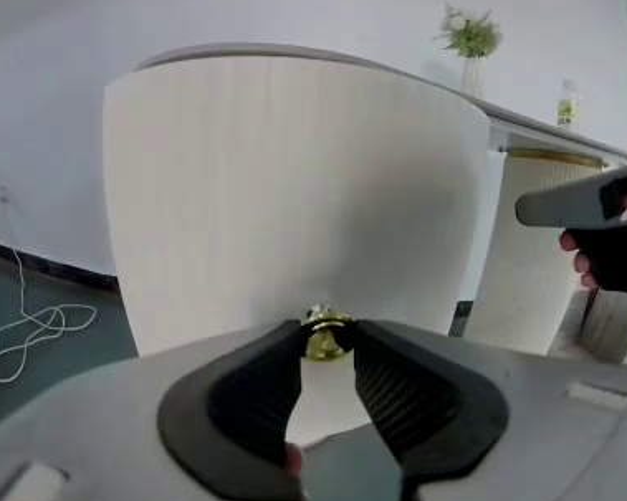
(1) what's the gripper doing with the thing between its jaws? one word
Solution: Gripping
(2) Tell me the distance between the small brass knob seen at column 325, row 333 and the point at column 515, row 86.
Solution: About 121 cm, straight-line.
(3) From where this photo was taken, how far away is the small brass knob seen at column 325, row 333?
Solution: 10 cm or so.
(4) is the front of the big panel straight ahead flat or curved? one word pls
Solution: Curved
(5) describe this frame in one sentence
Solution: A black two-jaw gripper is closed around a small shiny gold object in front of a large pale panel, with a vase of flowers and a bottle on a counter behind and a hand holding a grey device at the right.
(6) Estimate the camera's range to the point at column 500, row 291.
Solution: About 63 cm.
